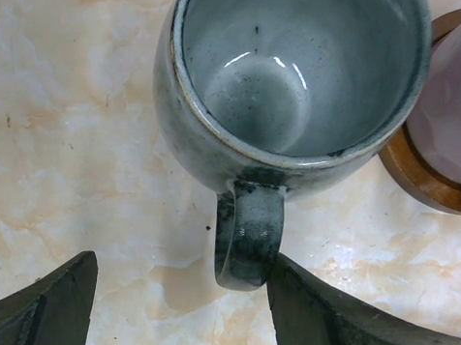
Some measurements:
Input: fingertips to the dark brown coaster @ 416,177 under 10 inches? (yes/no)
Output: yes
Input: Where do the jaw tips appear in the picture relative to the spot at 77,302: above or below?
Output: above
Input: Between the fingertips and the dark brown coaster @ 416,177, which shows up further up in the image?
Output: the dark brown coaster @ 416,177
